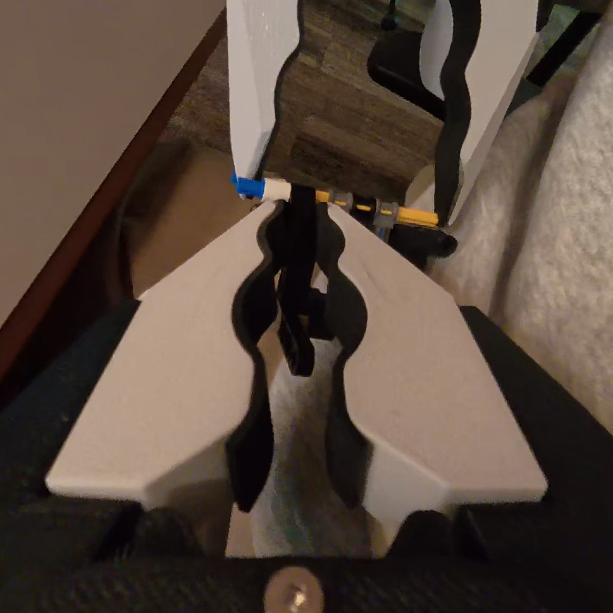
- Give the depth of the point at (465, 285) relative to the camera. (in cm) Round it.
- It's 17 centimetres away.
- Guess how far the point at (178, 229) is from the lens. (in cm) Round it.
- The camera is 27 centimetres from the point at (178, 229).
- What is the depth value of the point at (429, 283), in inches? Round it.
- Roughly 4 inches from the viewpoint.
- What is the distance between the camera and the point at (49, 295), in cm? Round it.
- About 19 centimetres from the camera.
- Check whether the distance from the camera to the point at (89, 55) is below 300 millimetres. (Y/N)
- Y.
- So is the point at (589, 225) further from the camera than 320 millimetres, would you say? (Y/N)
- N.
